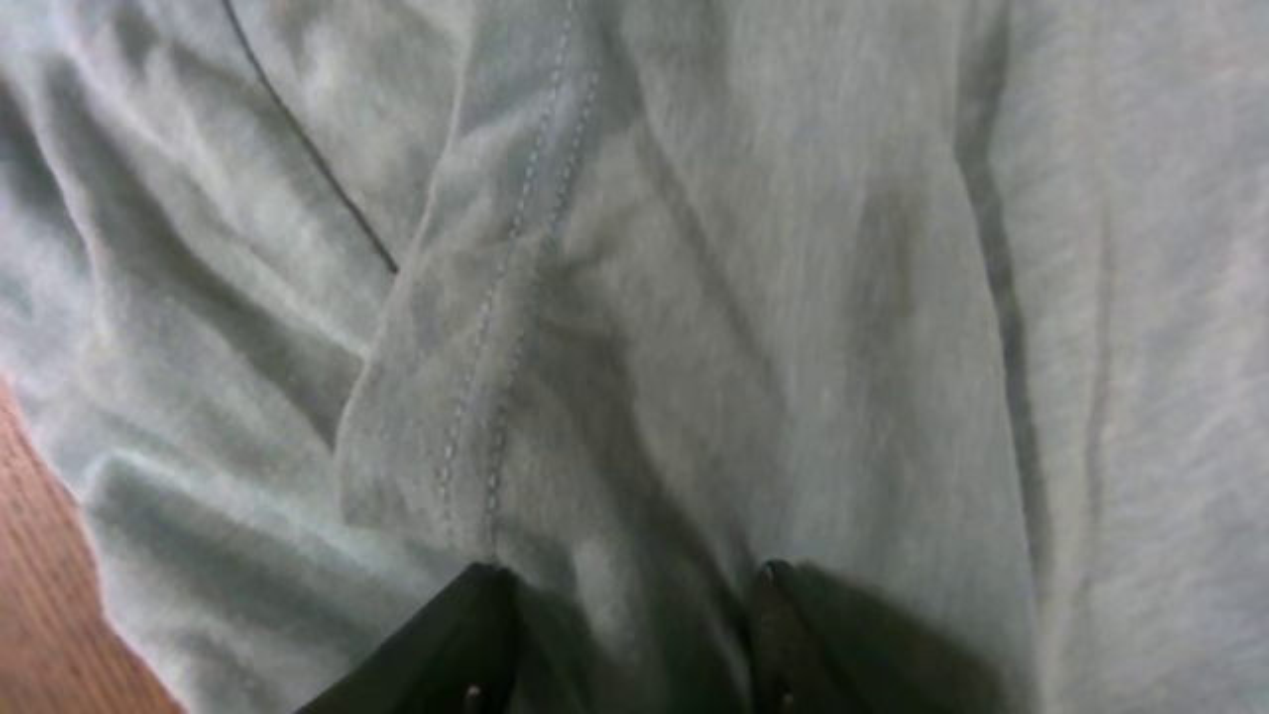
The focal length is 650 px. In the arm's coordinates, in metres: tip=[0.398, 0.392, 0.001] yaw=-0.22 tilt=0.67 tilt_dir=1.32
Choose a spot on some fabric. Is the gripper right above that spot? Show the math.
Fabric: pixel (627, 296)
Spot straight below the gripper: (627, 591)
Error right in the image: about 0.000 m
Error up in the image: about 0.045 m
Image right, in the arm's axes = (cos(yaw), sin(yaw)) = (cos(-0.22), sin(-0.22)) = (0.976, -0.218)
Image up, in the arm's axes = (-sin(yaw), cos(yaw)) = (0.218, 0.976)
Move = error right * image right + error up * image up = 0.000 * (0.976, -0.218) + 0.045 * (0.218, 0.976) = (0.010, 0.044) m
New position = tip + move = (0.398, 0.392) + (0.010, 0.044) = (0.408, 0.436) m
Length of the move = sqrt(0.010^2 + 0.044^2) = 0.045 m
Lined up (within 0.02 m)? 0.045 >= 0.02, so no
